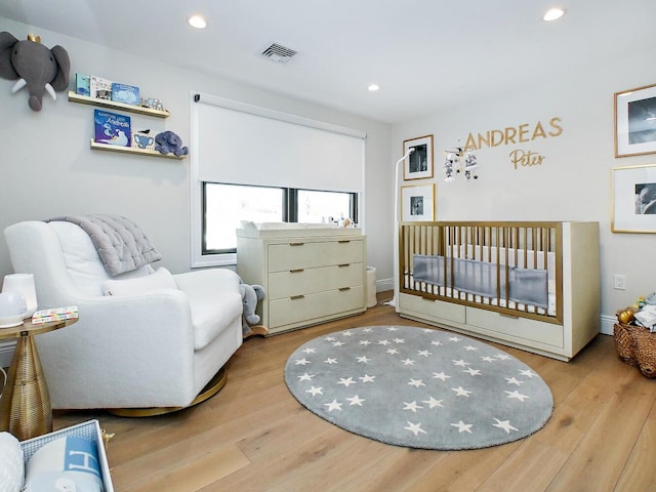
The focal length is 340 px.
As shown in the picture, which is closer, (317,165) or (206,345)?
(206,345)

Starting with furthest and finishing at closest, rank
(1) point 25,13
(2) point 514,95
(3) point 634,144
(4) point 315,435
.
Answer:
(2) point 514,95 → (3) point 634,144 → (1) point 25,13 → (4) point 315,435

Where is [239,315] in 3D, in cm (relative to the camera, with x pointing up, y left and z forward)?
(-44, 56, 214)

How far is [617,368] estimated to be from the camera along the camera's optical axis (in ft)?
6.72

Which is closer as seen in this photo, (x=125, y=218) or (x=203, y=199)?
(x=125, y=218)

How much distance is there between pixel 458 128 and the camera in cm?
357

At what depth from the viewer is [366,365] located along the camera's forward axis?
2102 mm

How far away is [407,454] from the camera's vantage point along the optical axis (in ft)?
4.35

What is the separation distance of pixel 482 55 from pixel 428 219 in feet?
5.71

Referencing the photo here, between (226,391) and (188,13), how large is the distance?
7.13 feet

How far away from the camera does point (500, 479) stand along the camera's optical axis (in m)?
1.19

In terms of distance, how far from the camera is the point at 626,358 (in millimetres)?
2102

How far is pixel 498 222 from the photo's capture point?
97.0 inches

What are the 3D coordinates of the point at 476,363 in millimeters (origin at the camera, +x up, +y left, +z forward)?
(-730, -921, 2115)

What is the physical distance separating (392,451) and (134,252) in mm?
1695

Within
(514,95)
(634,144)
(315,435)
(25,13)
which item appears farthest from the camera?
(514,95)

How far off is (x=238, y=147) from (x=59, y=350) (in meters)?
2.04

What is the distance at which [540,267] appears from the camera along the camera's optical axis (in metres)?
2.42

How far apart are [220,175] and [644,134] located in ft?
10.7

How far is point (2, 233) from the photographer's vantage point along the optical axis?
2111 millimetres

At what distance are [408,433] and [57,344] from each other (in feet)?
5.14

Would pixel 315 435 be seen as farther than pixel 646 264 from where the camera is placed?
No

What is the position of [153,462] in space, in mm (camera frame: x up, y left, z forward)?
(-819, 660, 1284)
